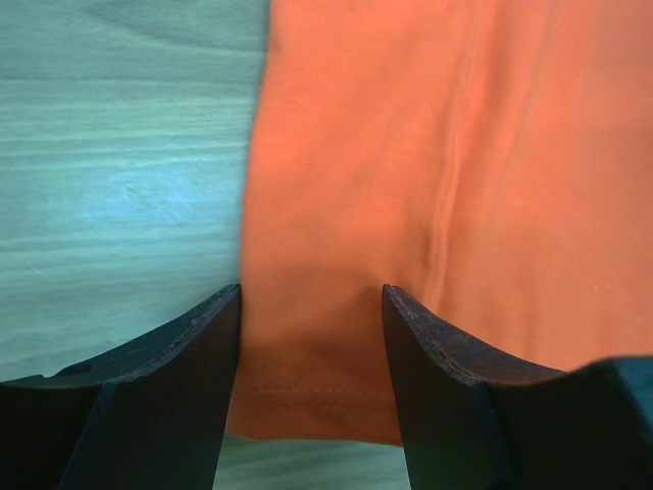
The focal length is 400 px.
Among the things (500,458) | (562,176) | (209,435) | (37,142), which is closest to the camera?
(500,458)

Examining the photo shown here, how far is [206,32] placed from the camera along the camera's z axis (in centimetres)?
14.8

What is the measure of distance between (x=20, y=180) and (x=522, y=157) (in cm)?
19.2

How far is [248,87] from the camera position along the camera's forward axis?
0.15 m

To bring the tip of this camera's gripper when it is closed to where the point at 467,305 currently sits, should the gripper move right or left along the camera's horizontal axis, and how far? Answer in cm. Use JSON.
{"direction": "right", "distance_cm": 6.2}

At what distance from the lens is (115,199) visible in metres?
0.14

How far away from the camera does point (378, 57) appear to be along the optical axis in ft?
0.51

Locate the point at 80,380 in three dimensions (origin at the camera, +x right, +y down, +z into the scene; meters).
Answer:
(-0.041, 0.021, 0.065)

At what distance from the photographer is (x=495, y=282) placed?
0.541 feet

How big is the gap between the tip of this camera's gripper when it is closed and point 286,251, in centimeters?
1.9

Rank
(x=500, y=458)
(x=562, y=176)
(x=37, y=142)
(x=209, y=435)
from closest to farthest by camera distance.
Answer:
1. (x=500, y=458)
2. (x=209, y=435)
3. (x=37, y=142)
4. (x=562, y=176)

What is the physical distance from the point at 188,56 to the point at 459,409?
14.8cm

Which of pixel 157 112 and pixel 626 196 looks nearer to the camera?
pixel 157 112

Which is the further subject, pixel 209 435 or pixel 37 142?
pixel 37 142

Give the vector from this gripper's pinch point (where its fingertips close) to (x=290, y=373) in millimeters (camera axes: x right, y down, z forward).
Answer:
(-9, 30, 0)

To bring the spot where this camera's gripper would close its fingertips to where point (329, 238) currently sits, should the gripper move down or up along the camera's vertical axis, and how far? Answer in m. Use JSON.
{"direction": "up", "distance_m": 0.021}

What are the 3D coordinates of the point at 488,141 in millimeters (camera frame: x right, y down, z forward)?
(65, -45, 162)

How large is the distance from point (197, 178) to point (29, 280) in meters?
0.07

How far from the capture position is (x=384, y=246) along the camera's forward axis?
0.16 m

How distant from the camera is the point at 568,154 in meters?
0.17

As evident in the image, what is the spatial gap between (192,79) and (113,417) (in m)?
0.13

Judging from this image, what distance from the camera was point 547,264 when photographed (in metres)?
0.17

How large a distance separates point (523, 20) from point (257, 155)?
0.12 m

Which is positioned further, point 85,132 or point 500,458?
point 85,132

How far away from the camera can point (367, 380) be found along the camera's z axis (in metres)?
0.15

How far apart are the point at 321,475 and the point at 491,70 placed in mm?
178

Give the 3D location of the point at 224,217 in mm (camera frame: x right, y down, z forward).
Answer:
(-39, -12, 150)
